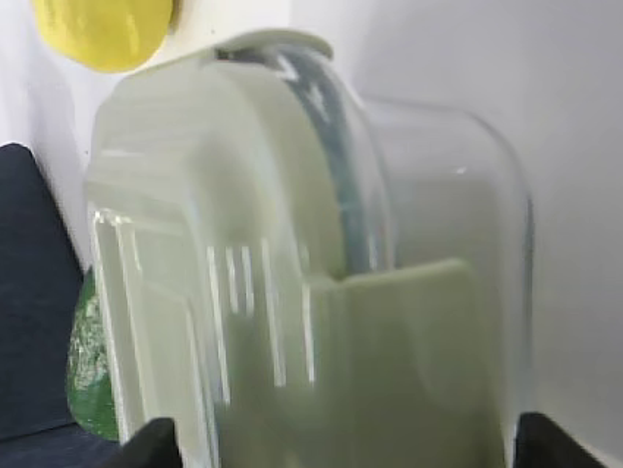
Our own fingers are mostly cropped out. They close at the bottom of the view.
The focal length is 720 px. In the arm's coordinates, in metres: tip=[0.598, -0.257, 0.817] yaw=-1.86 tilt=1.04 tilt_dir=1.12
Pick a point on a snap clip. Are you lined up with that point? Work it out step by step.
Snap clip: at (419, 430)
Where the gripper would land, going straight down: (342, 466)
Offset right in the picture ≈ 0.023 m
Offset up in the picture ≈ 0.016 m
Picture right, in the arm's axes = (cos(yaw), sin(yaw)) = (cos(-1.86), sin(-1.86)) = (-0.285, -0.958)
Picture up, in the arm's axes = (-sin(yaw), cos(yaw)) = (0.958, -0.285)
Move = offset right × picture right + offset up × picture up = 0.023 × (-0.285, -0.958) + 0.016 × (0.958, -0.285) = (0.009, -0.027) m
Goal = tip + move = (0.598, -0.257) + (0.009, -0.027) = (0.607, -0.284) m
Length of the move = √(0.009² + (-0.027)²) = 0.028 m
Lined up (within 0.02 m)? 0.028 ≥ 0.02, so no
